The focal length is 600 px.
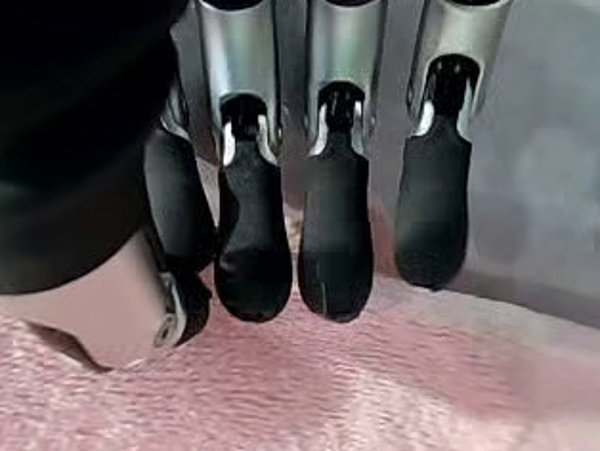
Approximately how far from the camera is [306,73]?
130 millimetres

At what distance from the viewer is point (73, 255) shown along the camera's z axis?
0.085 metres

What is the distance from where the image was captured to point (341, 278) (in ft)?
0.428

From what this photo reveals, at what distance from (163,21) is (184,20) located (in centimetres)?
6.2

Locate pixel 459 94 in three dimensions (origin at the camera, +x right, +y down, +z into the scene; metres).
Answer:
(0.032, -0.027, 0.124)

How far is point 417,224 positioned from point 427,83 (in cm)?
2.9

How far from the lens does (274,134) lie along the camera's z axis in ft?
0.422

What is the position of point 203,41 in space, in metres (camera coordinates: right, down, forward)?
(-0.021, -0.040, 0.133)

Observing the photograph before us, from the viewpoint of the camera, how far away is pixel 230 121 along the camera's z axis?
12.5cm

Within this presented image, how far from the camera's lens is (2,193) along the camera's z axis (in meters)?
0.070

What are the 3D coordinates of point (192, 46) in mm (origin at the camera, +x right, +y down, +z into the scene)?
(-22, -37, 126)

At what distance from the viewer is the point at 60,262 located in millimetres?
85

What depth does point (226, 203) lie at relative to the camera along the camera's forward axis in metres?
0.120

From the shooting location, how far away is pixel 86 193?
0.078 meters

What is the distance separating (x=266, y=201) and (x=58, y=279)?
0.155 ft
